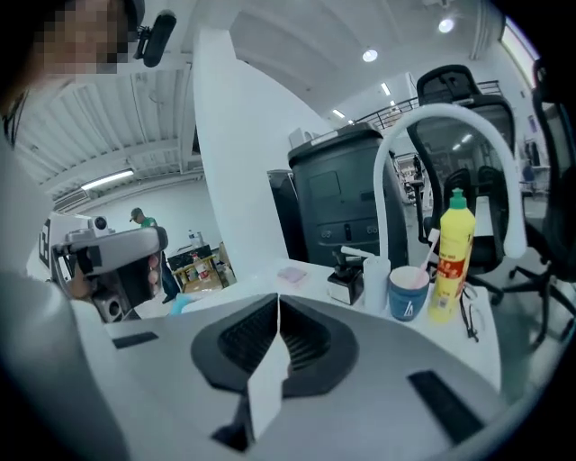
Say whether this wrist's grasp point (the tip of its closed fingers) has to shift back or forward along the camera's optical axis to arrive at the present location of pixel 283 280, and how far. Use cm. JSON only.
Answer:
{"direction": "forward", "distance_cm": 37.2}

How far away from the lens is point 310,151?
1.984 feet

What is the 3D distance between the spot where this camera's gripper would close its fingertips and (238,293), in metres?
0.439

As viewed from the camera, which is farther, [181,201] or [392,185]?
[181,201]

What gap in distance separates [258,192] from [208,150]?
290 millimetres

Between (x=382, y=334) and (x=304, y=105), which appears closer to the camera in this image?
(x=382, y=334)

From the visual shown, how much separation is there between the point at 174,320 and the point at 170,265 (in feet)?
5.499

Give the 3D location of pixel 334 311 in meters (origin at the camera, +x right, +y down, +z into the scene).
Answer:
(0.033, 0.052, 0.078)

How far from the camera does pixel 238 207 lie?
545mm

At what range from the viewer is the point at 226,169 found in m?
0.506

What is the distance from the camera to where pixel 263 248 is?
2.008 feet

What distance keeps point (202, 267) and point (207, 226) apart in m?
2.820

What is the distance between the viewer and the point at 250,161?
0.556 meters

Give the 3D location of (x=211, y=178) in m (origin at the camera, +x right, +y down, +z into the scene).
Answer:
(-0.318, -0.229, 0.540)

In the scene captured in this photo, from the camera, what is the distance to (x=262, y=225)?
1.978 feet

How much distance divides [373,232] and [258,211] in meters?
0.533

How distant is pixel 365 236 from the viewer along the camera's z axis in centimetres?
58.7

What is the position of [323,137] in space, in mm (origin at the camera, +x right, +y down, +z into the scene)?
(175, -412, 520)

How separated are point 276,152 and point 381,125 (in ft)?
15.588

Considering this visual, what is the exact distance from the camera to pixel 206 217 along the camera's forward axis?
3319mm

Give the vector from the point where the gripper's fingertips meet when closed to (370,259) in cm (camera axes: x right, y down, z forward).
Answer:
(18.3, 0.7, 14.1)

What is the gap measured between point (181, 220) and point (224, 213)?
3.401 meters

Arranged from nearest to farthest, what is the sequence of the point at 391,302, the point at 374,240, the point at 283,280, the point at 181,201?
the point at 391,302
the point at 283,280
the point at 374,240
the point at 181,201

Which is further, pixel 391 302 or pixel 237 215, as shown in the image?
pixel 237 215

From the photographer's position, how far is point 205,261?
3.580 ft

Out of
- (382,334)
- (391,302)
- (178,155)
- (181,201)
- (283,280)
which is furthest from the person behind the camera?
(181,201)

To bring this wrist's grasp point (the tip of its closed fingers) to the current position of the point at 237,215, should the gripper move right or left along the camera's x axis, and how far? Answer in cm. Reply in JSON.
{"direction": "left", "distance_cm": 18.7}
